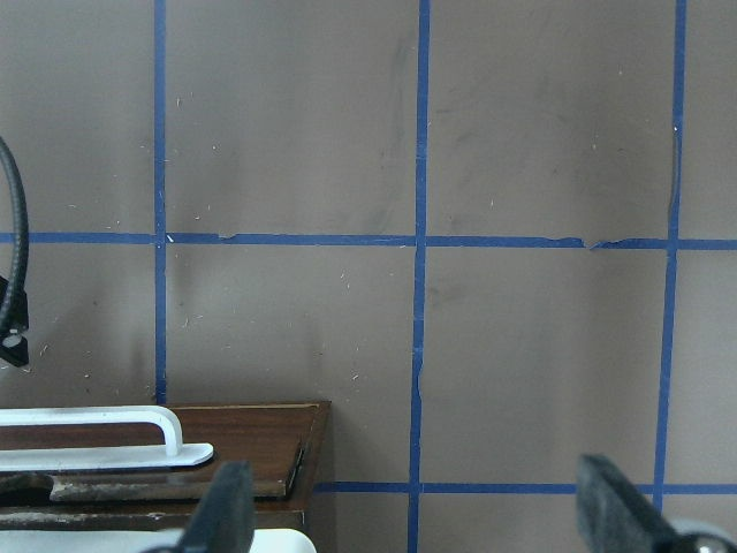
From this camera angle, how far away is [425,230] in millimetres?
498

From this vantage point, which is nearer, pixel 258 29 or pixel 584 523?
pixel 584 523

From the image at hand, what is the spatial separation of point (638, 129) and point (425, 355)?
0.287 meters

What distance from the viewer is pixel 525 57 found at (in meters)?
0.487

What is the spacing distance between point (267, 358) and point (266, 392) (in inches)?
1.27

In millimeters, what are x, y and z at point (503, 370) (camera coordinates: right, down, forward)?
(127, 87, 508)

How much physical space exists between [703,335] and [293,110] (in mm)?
440

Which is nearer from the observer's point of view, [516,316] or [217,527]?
[217,527]

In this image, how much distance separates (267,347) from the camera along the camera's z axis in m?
0.505

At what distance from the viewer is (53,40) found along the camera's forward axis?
0.485 metres

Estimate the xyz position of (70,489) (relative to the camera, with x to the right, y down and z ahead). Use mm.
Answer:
(-186, 131, 331)

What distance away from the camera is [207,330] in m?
0.504

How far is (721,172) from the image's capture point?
1.625 feet

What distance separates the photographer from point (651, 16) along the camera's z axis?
485 mm

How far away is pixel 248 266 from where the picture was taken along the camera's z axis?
50.0 cm

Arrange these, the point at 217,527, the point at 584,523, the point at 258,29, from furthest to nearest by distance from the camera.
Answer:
1. the point at 258,29
2. the point at 584,523
3. the point at 217,527

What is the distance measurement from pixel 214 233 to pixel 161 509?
259 millimetres

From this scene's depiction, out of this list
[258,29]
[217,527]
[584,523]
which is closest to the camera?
[217,527]

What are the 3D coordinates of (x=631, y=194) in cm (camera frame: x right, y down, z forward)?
(24.3, -7.8, 49.7)

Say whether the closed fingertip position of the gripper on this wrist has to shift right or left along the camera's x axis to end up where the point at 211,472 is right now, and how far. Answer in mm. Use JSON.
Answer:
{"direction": "left", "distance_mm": 120}

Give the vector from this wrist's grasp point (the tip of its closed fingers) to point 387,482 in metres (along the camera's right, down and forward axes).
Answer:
(0.005, 0.138, 0.354)

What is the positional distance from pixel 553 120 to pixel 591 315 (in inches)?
7.28

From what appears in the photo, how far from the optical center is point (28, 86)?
0.487 meters

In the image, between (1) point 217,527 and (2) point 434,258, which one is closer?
(1) point 217,527

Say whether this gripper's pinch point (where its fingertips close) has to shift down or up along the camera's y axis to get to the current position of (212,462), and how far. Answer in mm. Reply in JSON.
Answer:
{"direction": "down", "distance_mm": 72}

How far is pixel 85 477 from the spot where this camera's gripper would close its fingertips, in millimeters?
283

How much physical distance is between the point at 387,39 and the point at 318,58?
65 millimetres
